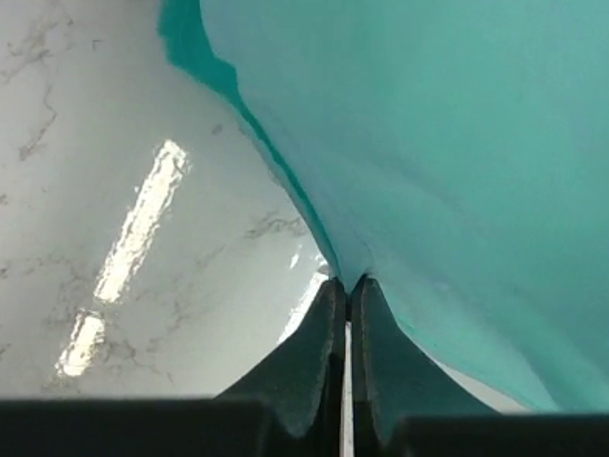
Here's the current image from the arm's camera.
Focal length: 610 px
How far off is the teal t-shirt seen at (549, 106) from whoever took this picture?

~32.6 centimeters.

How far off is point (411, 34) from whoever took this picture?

~27.3 centimeters.

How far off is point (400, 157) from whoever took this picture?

~29.5 centimeters.

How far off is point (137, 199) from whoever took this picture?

~25.1 centimeters.

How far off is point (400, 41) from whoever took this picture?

~27.2 centimeters.

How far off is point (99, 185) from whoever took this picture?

~24.3 centimeters.

